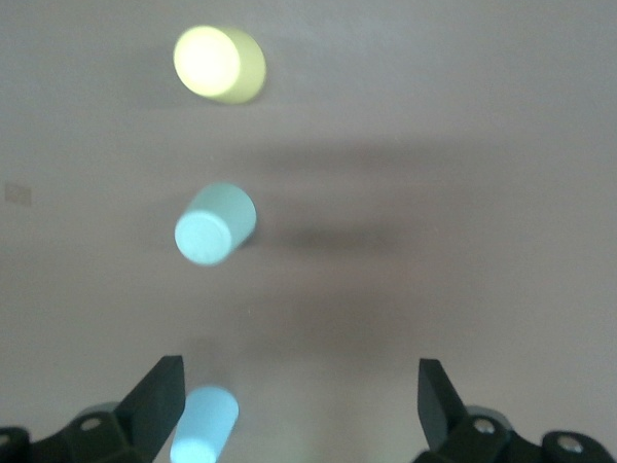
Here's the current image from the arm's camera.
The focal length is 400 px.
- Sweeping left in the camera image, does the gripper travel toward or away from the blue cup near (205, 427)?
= toward
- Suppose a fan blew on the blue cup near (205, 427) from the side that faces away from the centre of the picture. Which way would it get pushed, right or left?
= right
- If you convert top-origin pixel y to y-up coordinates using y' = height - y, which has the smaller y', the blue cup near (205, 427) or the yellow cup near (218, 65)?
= the blue cup
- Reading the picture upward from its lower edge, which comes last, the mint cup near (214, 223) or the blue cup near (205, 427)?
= the mint cup
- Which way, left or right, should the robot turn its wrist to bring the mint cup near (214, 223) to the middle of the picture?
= left
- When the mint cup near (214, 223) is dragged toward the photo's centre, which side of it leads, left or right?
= right
